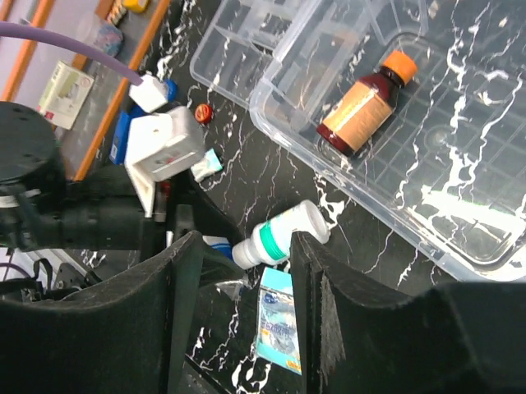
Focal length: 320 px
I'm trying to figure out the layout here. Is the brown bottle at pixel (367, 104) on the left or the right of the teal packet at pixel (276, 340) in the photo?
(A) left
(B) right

(B) right

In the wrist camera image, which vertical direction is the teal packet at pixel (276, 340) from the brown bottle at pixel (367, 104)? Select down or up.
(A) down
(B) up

(A) down

